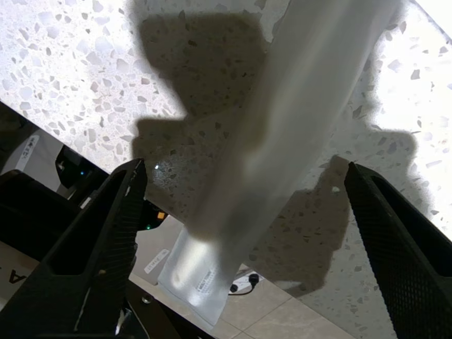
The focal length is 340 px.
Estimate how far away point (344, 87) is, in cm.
12.2
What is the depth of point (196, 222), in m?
0.159
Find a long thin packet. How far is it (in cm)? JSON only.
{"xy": [295, 118], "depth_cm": 12.7}
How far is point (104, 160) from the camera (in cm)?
15.5
